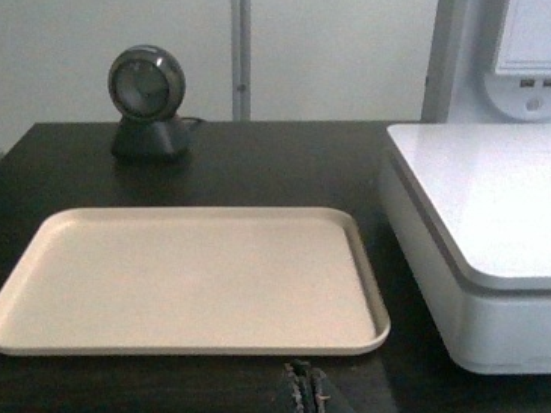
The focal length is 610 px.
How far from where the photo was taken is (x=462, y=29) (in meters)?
0.653

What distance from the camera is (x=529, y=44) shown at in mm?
618

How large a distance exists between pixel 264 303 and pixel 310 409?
1.291ft

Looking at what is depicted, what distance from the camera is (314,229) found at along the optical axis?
1.922 feet

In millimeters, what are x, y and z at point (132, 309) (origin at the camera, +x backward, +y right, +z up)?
(-466, -113, -81)

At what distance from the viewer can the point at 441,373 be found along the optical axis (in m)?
0.408

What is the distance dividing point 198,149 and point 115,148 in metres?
0.105

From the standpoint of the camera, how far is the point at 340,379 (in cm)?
40.2

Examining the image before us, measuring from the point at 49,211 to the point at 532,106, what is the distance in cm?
52.6

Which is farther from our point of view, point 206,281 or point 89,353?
point 206,281

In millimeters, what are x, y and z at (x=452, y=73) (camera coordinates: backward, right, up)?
(-674, 189, 142)

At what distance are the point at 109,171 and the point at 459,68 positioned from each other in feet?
1.342

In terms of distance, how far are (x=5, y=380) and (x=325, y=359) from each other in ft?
0.727

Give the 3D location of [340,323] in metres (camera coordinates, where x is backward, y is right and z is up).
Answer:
(-0.454, 0.049, -0.089)

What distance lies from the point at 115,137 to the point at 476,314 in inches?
20.56

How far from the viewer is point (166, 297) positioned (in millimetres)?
483

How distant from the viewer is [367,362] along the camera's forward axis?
1.369ft

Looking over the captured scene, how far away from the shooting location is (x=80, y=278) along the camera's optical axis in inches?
19.90

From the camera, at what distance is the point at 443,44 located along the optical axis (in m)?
0.690

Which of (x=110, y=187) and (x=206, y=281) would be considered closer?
(x=206, y=281)

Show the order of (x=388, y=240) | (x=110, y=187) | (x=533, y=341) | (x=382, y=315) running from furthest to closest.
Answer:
(x=110, y=187), (x=388, y=240), (x=382, y=315), (x=533, y=341)

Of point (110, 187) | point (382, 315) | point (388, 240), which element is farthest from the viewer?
point (110, 187)

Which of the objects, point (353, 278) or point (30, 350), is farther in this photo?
point (353, 278)
